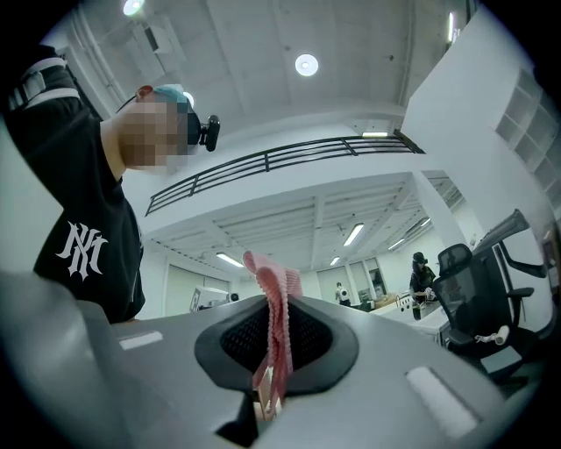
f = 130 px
The surface at [220, 204] is at a depth of 5.7ft.
The image puts the surface at [370, 207] at a depth of 8.6ft.
The surface at [296, 253] has a depth from the camera of 14.5ft.
The surface at [222, 205] is at a depth of 5.6ft.
